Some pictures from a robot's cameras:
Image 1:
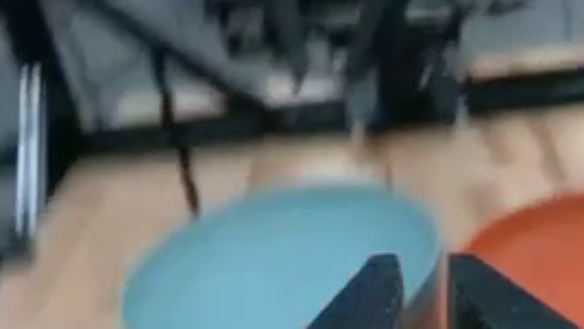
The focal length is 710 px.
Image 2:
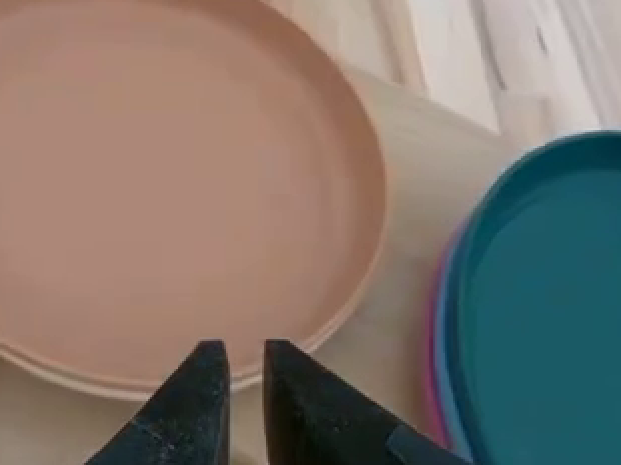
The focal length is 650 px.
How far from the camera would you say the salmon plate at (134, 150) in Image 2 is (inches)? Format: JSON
{"result_in": 9.9}
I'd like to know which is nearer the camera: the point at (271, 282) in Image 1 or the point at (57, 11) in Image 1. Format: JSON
{"result": "point at (271, 282) in Image 1"}
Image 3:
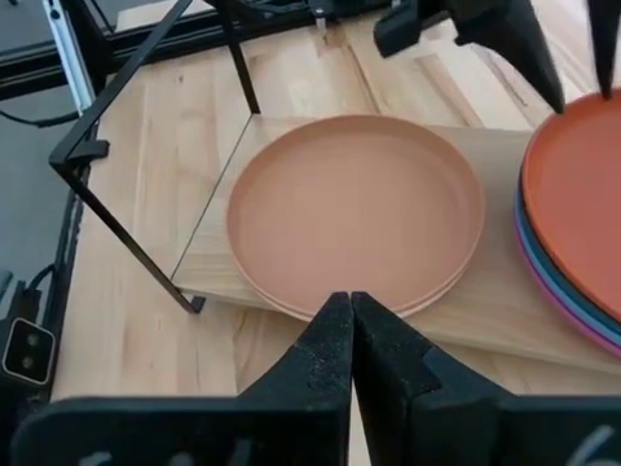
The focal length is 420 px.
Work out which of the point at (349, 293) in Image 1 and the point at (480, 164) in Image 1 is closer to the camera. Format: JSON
{"result": "point at (349, 293) in Image 1"}
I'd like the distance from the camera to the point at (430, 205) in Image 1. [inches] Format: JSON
{"result_in": 23.2}
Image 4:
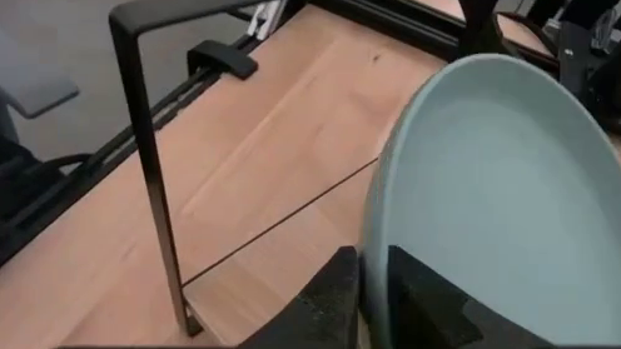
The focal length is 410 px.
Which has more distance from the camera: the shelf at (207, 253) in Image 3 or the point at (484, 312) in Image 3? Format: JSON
{"result": "shelf at (207, 253) in Image 3"}
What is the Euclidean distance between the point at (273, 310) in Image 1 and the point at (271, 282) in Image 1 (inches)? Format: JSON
{"result_in": 1.0}
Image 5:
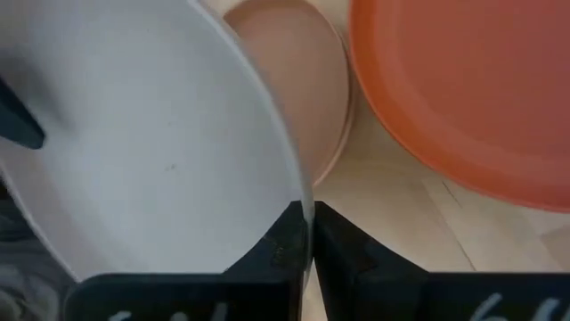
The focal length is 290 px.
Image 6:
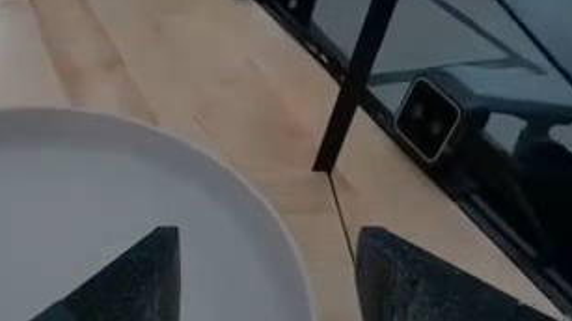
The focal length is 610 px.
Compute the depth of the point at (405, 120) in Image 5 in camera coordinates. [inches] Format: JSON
{"result_in": 7.1}
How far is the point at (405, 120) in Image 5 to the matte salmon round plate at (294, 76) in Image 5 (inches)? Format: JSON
{"result_in": 4.6}
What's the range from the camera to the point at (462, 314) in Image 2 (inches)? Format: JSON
{"result_in": 8.9}
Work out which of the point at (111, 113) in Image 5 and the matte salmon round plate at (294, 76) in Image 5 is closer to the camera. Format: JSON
{"result": "point at (111, 113) in Image 5"}
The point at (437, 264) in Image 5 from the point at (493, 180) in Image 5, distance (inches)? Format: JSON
{"result_in": 4.2}
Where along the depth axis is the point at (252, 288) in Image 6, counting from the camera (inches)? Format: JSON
{"result_in": 10.4}
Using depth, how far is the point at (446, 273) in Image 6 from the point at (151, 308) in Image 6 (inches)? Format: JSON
{"result_in": 1.6}
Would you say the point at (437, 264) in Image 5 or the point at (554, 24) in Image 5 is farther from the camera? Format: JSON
{"result": "point at (437, 264) in Image 5"}
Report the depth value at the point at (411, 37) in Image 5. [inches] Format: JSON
{"result_in": 7.3}
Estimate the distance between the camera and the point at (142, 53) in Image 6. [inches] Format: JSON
{"result_in": 18.1}
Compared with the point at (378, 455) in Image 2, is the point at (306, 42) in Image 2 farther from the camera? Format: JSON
{"result": true}
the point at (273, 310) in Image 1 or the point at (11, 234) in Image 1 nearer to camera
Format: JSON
{"result": "point at (273, 310) in Image 1"}
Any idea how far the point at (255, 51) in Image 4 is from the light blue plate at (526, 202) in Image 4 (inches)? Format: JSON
{"result_in": 12.1}
